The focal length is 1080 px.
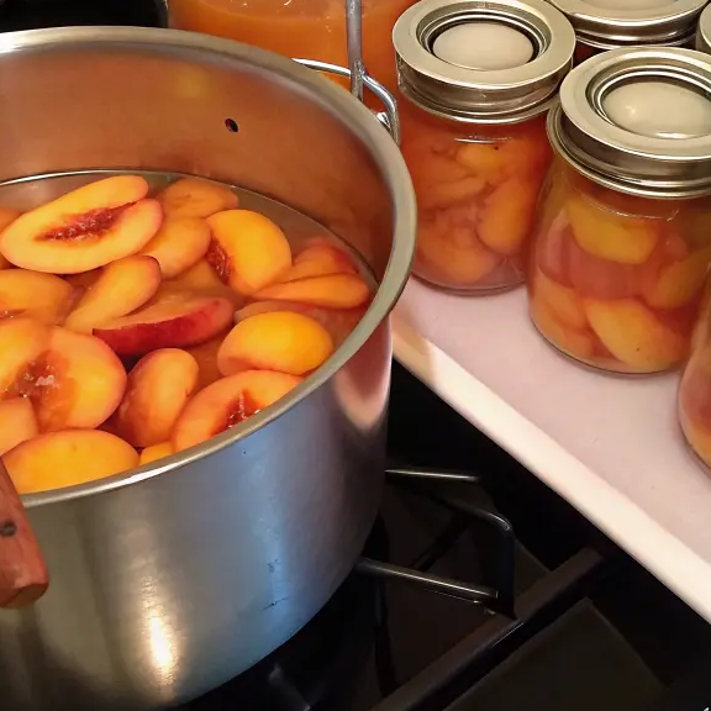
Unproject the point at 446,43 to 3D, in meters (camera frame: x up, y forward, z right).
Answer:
(0.16, 0.56, 0.05)

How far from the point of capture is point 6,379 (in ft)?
1.57

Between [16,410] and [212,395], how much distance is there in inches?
3.2

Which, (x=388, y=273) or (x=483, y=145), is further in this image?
(x=483, y=145)

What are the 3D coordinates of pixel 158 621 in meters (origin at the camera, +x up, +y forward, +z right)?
(-0.09, 0.39, -0.07)

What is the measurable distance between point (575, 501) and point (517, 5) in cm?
26

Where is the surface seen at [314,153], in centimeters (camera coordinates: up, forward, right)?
(10, 54, -2)

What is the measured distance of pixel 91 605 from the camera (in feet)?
1.22

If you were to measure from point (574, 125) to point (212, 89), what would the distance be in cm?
19

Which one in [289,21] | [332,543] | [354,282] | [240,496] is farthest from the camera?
[289,21]

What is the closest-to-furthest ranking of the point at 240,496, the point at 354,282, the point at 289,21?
the point at 240,496 < the point at 354,282 < the point at 289,21

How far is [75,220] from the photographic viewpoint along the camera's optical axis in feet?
1.89

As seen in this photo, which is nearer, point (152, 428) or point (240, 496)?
point (240, 496)

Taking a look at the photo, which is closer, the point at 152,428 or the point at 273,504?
the point at 273,504

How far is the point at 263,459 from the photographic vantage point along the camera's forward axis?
356 mm

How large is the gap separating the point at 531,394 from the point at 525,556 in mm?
85

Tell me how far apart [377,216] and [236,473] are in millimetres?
189

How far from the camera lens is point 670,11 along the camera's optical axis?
0.55 meters

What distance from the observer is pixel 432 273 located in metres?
0.61

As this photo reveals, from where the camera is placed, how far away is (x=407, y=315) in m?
0.60

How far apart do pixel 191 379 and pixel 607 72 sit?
0.83 feet

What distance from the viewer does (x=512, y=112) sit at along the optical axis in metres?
0.53

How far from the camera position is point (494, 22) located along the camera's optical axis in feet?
1.85
